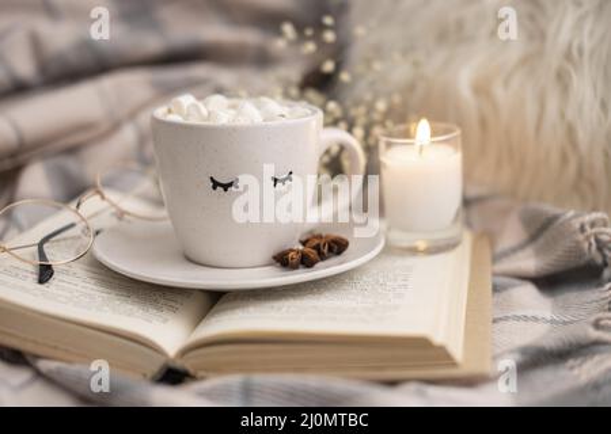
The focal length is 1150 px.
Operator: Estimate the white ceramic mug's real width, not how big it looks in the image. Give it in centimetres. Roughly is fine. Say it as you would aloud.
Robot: Ten centimetres
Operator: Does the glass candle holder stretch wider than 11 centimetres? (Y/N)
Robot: N
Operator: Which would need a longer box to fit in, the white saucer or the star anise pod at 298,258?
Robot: The white saucer
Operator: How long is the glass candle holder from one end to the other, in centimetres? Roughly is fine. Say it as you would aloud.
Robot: Eight centimetres
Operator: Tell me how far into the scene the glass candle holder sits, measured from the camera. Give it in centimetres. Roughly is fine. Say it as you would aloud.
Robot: Sixty-seven centimetres
